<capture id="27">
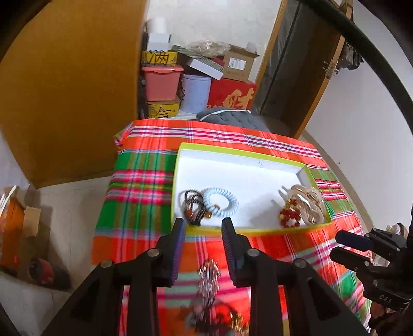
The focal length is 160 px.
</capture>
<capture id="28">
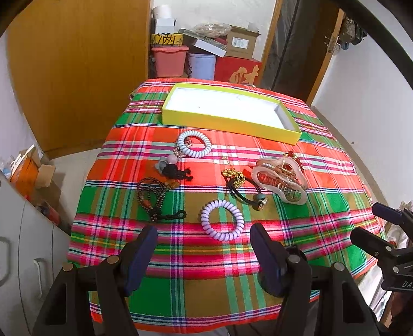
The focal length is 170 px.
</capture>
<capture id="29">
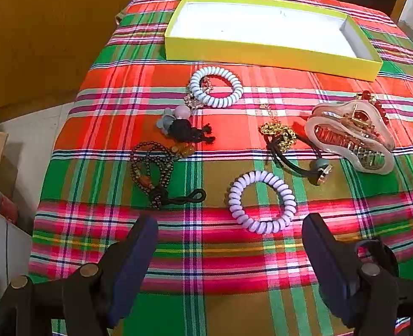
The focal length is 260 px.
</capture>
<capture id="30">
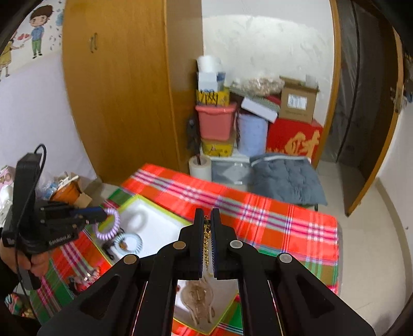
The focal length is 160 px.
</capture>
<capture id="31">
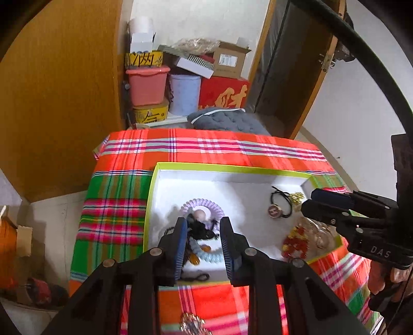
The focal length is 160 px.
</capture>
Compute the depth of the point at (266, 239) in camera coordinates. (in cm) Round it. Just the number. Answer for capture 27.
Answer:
21
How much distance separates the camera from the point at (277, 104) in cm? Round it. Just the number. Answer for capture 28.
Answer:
40
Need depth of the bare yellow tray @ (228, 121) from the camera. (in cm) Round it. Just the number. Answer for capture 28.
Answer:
29
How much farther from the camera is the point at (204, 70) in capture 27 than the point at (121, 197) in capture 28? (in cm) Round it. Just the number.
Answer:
56
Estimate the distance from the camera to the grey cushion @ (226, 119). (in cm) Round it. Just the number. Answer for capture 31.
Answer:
82
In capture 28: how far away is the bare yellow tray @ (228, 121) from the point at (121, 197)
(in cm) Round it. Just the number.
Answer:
22
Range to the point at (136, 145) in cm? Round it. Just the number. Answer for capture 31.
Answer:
27
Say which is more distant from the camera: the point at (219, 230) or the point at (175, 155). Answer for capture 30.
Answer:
point at (175, 155)
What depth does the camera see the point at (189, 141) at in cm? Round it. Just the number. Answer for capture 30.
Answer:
89
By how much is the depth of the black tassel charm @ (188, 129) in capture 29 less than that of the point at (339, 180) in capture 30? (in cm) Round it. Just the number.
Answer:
88
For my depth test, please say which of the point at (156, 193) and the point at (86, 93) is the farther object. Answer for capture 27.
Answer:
point at (86, 93)
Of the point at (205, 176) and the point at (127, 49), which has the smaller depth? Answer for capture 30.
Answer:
point at (127, 49)
